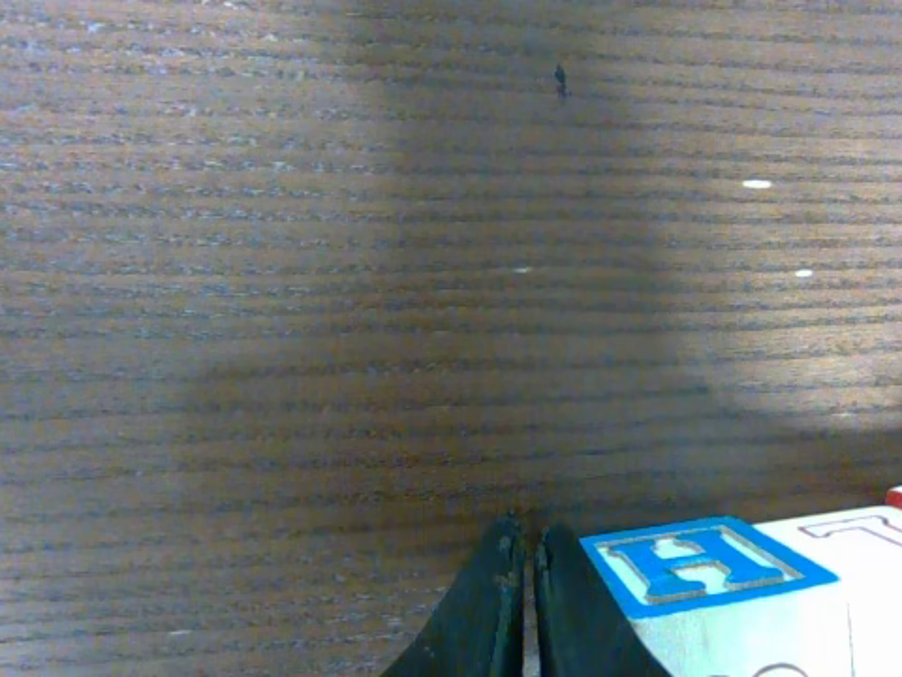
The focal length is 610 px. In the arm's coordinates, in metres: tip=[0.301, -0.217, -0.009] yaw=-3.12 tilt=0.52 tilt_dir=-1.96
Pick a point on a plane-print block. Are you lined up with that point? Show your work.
Plane-print block: pixel (733, 604)
Where the gripper would land: (518, 550)
Gap right in the picture ≈ 0.021 m
Gap up in the picture ≈ 0.001 m
Picture right, in the arm's axes = (cos(yaw), sin(yaw)) = (cos(-3.12), sin(-3.12)) = (-1.000, -0.022)
Picture up, in the arm's axes = (-sin(yaw), cos(yaw)) = (0.022, -1.000)
Move = gap right × picture right + gap up × picture up = 0.021 × (-1.000, -0.022) + 0.001 × (0.022, -1.000) = (-0.021, -0.001) m
Target = tip + move = (0.301, -0.217) + (-0.021, -0.001) = (0.280, -0.218) m
Distance to move = √((-0.021)² + (-0.001)²) = 0.021 m
Lined up (within 0.02 m)? 0.021 ≥ 0.02, so no
